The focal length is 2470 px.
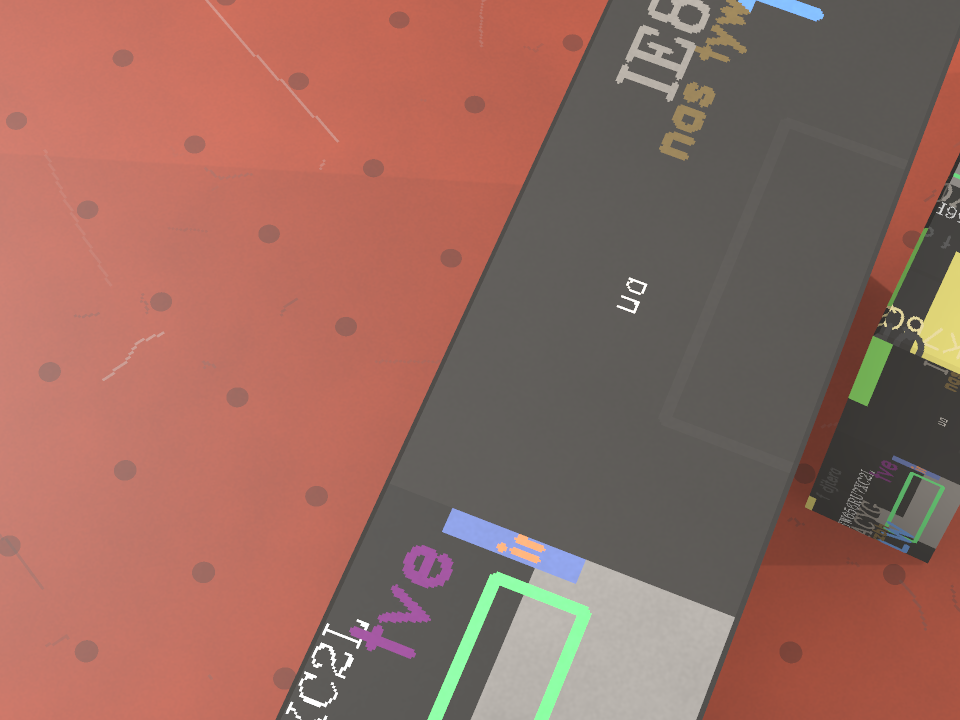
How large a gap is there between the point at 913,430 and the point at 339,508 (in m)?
0.126

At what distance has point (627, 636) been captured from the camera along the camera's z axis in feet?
1.158

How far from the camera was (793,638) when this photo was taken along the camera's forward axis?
1.717ft

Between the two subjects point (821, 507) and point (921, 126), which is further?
point (821, 507)

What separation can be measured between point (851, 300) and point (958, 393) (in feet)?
0.313

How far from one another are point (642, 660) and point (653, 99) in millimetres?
95

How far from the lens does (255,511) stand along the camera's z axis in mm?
531

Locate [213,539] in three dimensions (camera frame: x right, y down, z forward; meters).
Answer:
(-0.057, 0.038, 0.528)

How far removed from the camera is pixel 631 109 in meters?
0.393

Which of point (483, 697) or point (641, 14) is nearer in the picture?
point (483, 697)

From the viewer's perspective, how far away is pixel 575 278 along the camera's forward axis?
0.379 metres

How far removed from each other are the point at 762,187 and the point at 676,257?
0.063ft

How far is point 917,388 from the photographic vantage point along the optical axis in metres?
0.473

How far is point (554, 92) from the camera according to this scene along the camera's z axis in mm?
583

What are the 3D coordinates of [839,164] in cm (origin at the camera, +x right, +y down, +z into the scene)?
(5.7, -3.1, 39.0)

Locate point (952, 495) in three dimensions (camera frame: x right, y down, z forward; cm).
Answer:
(9.6, 2.8, 50.2)

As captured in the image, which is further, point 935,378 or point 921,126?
point 935,378

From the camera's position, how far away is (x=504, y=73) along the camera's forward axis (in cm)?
58.5

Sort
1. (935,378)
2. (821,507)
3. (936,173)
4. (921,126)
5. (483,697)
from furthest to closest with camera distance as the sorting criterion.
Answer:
(936,173), (821,507), (935,378), (921,126), (483,697)

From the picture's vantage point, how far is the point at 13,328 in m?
0.549

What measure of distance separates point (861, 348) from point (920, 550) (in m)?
0.052

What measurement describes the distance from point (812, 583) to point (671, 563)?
0.177 metres

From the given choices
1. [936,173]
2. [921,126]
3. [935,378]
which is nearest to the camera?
[921,126]
